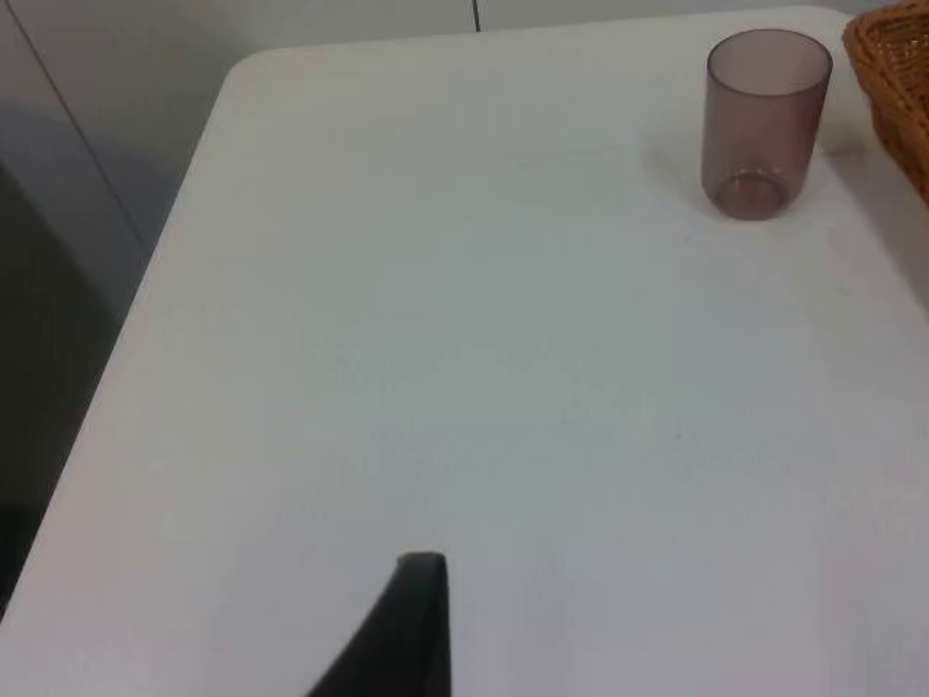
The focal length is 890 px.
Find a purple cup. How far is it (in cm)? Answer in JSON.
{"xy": [765, 122], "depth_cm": 50.8}
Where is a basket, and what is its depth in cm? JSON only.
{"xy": [893, 82], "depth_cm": 53.1}
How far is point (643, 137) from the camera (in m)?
0.630
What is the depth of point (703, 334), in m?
0.506
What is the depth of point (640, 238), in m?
0.564
